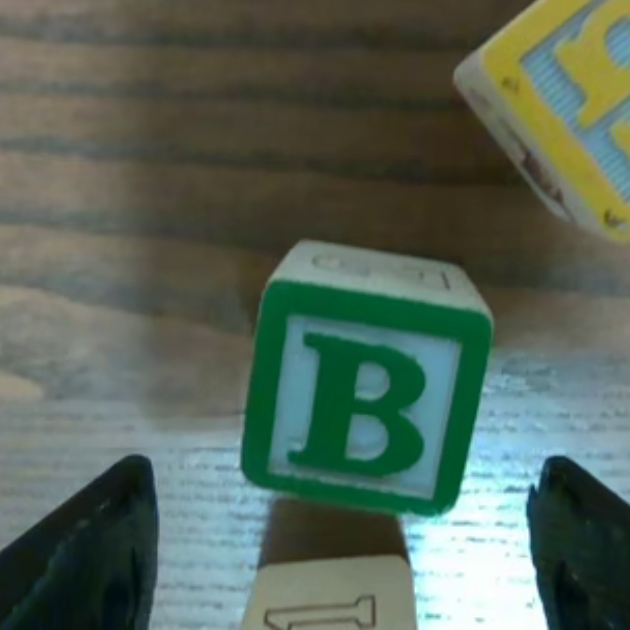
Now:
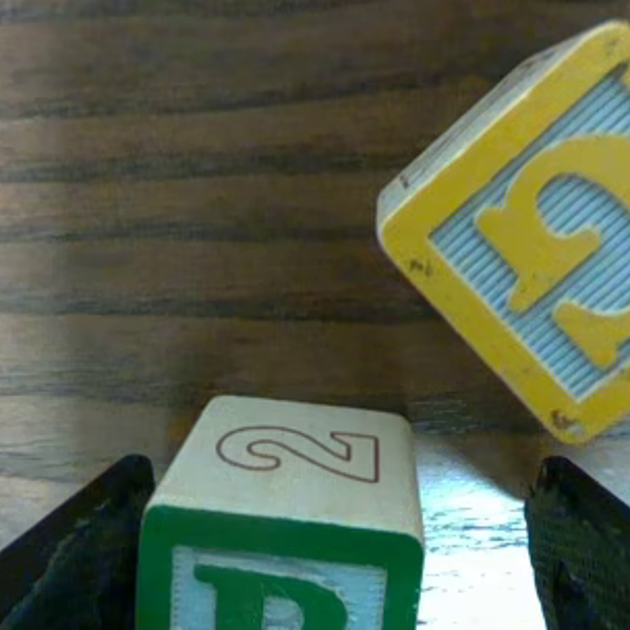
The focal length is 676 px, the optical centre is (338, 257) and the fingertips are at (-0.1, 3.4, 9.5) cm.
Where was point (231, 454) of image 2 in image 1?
[326, 265]
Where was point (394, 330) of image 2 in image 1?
[456, 193]
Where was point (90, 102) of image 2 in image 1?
out of view
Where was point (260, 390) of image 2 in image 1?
[337, 240]
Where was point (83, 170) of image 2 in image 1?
[203, 39]
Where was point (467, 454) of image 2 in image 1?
[506, 309]
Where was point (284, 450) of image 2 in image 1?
[370, 267]
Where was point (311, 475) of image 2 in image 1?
[396, 280]
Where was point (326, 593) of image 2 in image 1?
[410, 362]
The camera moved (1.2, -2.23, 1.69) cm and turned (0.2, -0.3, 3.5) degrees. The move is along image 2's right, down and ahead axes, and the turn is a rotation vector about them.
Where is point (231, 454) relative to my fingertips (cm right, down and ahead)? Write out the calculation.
Match in image 1: (326, 265)
Lens distortion: small
Corrected for the turn = (326, 265) rotated by (-0.2, 0.3, -3.5) degrees = (330, 268)
Shift in y = 268 - 454 = -186 px
Pixels from centre = 268 - 257 = 11 px
Depth = (focal length * move down - pixels from centre * move ahead) / shift = (676 * (-2.23) - 11 * 1.69) / (-186) = (-1507.48 - 18.59) / (-186) = -1526.07 / (-186) = 8.2 cm
Right of the camera = (x - centre x) * depth / focal length = (231 - 338) * 8.2 / 676 = -1.3 cm
Down from the camera = (y - centre y) * depth / focal length = (454 - 257) * 8.2 / 676 = 2.4 cm
Offset = (right, down, depth) - fingertips = (-1.3, 2.4, 8.2) - (-0.1, 3.4, 9.5) = (-1.2, -1.0, -1.3) cm
Between the fingers? maybe
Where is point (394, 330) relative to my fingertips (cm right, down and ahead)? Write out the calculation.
Match in image 1: (456, 193)
Lens distortion: small
Corrected for the turn = (456, 193) rotated by (-0.2, 0.3, -3.5) degrees = (456, 188)
Shift in y = 188 - 330 = -142 px
Pixels from centre = 188 - 257 = -69 px
Depth = (focal length * move down - pixels from centre * move ahead) / shift = (676 * (-2.23) - (-69) * 1.69) / (-142) = (-1507.48 - (-116.61)) / (-142) = -1390.87 / (-142) = 9.8 cm
Right of the camera = (x - centre x) * depth / focal length = (394 - 338) * 9.8 / 676 = 0.8 cm
Down from the camera = (y - centre y) * depth / focal length = (330 - 257) * 9.8 / 676 = 1.1 cm
Offset = (right, down, depth) - fingertips = (0.8, 1.1, 9.8) - (-0.1, 3.4, 9.5) = (0.9, -2.3, 0.3) cm
Between the fingers? no
